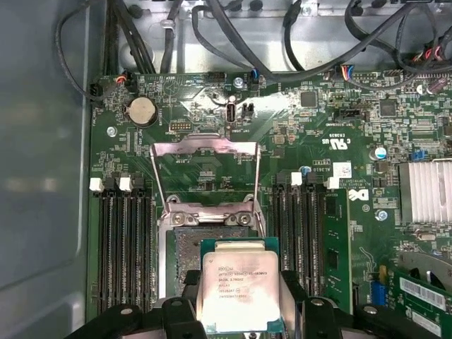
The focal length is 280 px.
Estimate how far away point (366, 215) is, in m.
0.199
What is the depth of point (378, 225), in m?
0.198
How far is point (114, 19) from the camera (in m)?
0.228
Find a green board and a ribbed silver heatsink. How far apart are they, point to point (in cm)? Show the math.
Green board: at (305, 123), depth ≈ 20.5 cm
Ribbed silver heatsink: at (426, 181), depth ≈ 18.7 cm
Gap in the image plane ≈ 8.7 cm
Depth gap = 20.5 - 18.7 = 1.8 cm
Distance = √(gap in the image plane² + depth gap²) = √(8.7² + 1.8²) = 8.9 cm
